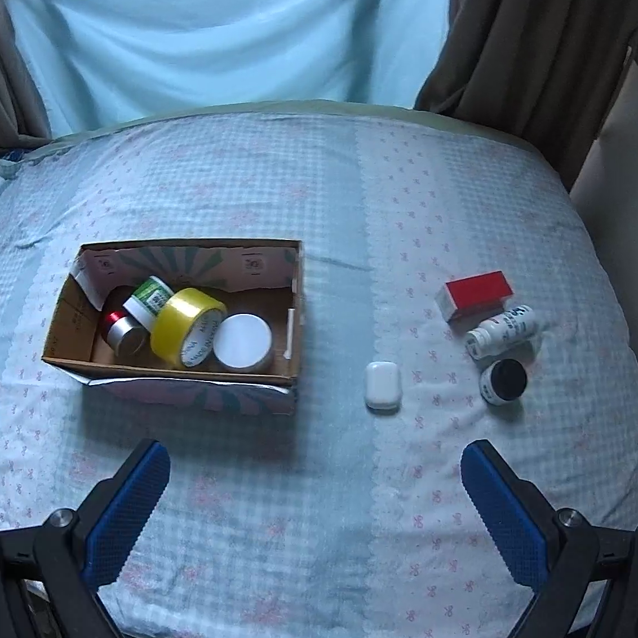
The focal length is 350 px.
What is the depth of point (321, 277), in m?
0.467
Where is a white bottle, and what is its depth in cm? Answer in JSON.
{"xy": [501, 332], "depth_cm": 38.9}
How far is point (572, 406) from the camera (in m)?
0.383
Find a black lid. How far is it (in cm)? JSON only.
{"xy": [508, 375], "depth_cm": 37.1}
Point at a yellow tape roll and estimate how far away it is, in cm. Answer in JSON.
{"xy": [185, 327], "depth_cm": 34.3}
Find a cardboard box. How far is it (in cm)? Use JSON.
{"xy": [254, 275], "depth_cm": 42.5}
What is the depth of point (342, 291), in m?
0.460
